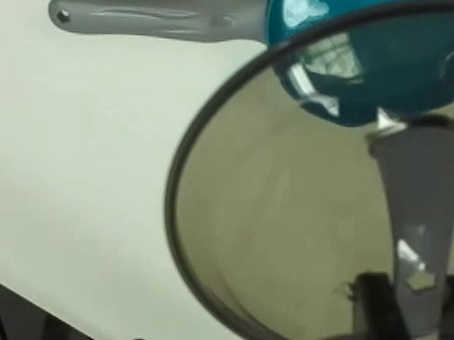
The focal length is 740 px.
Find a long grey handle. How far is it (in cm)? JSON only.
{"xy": [213, 14], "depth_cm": 34.8}
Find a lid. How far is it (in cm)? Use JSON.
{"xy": [428, 208], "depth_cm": 17.0}
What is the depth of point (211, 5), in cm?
34.7
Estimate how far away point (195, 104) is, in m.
0.405
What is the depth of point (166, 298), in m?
0.508
